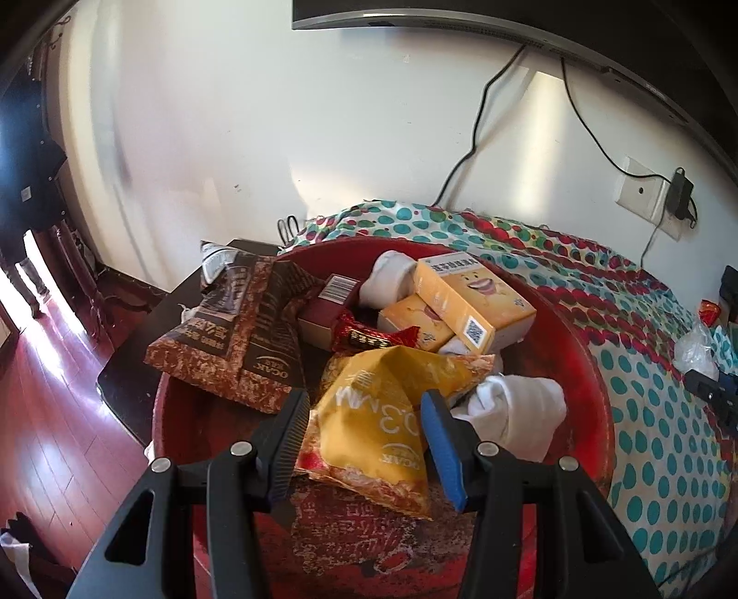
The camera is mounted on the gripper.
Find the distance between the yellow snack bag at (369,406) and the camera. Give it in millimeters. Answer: Around 125 mm.
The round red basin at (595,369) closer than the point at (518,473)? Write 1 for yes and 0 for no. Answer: 0
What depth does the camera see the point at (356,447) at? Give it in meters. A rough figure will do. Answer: I'd estimate 0.12 m.
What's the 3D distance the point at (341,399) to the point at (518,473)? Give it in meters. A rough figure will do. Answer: Just about 0.09 m.
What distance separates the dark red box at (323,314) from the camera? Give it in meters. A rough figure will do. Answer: It's 0.21 m away.
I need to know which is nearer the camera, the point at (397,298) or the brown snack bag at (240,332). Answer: The brown snack bag at (240,332), by the look of it.
